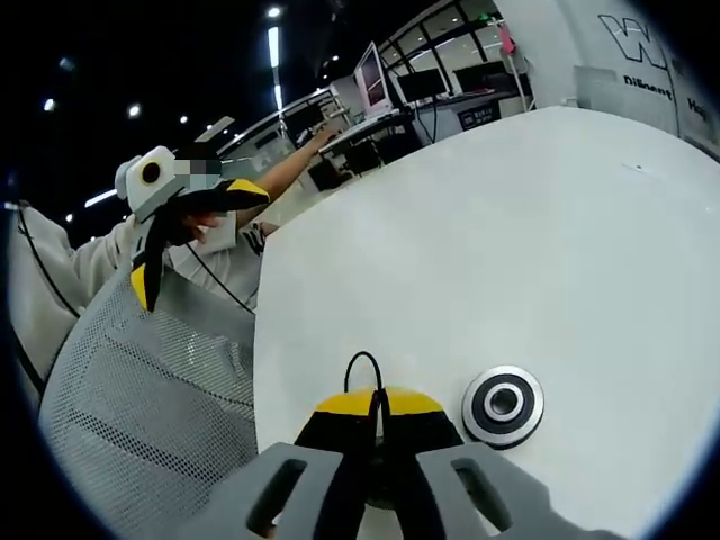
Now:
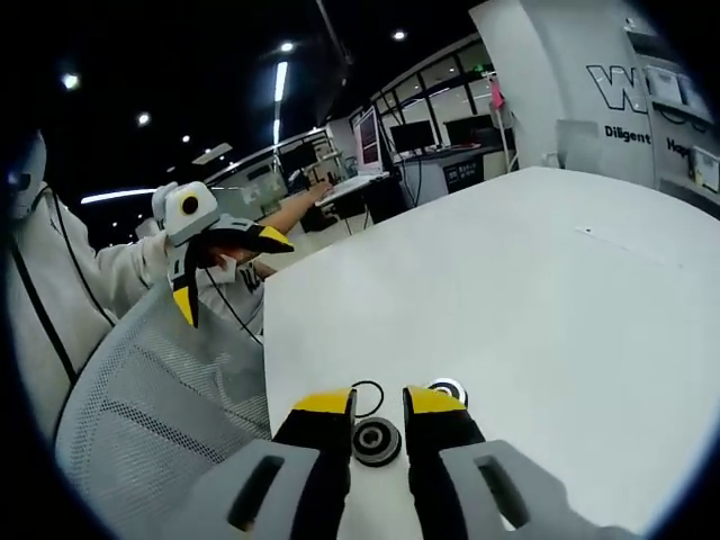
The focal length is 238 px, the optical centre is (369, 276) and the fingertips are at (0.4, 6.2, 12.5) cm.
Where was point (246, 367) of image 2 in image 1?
[240, 344]
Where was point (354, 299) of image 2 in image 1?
[362, 246]
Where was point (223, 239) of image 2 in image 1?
[193, 204]
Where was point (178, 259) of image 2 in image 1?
[141, 236]
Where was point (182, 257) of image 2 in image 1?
[146, 232]
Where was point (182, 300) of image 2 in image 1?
[138, 280]
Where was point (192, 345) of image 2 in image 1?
[176, 328]
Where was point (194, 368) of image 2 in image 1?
[179, 354]
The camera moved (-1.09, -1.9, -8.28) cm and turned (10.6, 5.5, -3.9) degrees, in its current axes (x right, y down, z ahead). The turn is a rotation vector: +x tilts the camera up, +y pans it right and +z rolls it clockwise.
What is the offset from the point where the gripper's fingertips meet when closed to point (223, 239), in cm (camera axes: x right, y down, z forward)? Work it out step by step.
Match in image 1: (193, 204)
Lens distortion: too large to triangulate
Depth ≈ 26.8 cm
Right of the camera ≈ -19.3 cm
Down from the camera ≈ -4.9 cm
Offset = (right, down, depth) − fingertips = (-19.3, -4.9, 26.8) − (0.4, 6.2, 12.5) = (-19.7, -11.1, 14.3) cm
Is that point where the fingertips would close? no
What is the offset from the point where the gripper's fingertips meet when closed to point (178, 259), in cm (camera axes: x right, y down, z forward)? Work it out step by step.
Match in image 1: (141, 236)
Lens distortion: too large to triangulate
Depth ≈ 21.5 cm
Right of the camera ≈ -22.8 cm
Down from the camera ≈ -2.0 cm
Offset = (right, down, depth) − fingertips = (-22.8, -2.0, 21.5) − (0.4, 6.2, 12.5) = (-23.2, -8.2, 9.0) cm
Is that point where the fingertips would close? no
